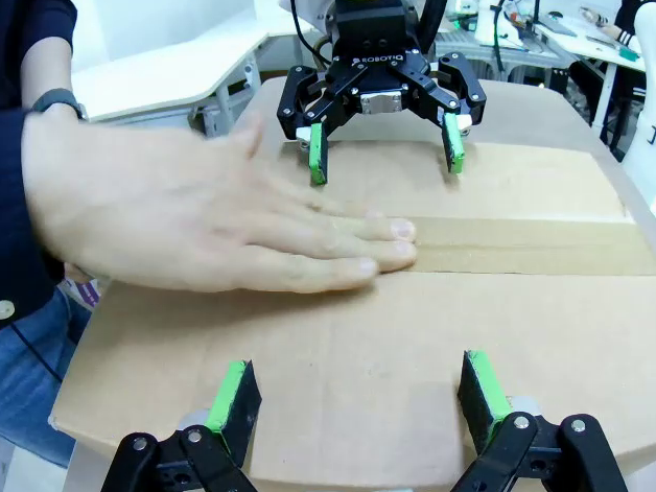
**Question:** For this image, determine the depth of the point at (139, 366).
**Answer:** 16.3cm.

**Question:** So how far is the point at (365, 39) from the point at (384, 394)?
**Answer:** 24.5cm.

**Question:** Distance from the point at (101, 28) to the point at (161, 247)?
**Answer:** 153.2cm.

**Question:** how far away is the point at (139, 366) from the point at (571, 220)
**Answer:** 26.3cm.

**Question:** Which sits closer to the camera, the point at (101, 28) or the point at (161, 247), in this frame?
**Answer:** The point at (161, 247).

**Question:** Looking at this photo, what's the depth of the point at (571, 220)?
**Answer:** 20.9cm.

**Question:** What distance is the point at (384, 394) from the camera at?
**Answer:** 14.6cm.

**Question:** I'd like to know which is nearer the camera: the point at (365, 39) or the point at (347, 412).
**Answer:** The point at (347, 412).

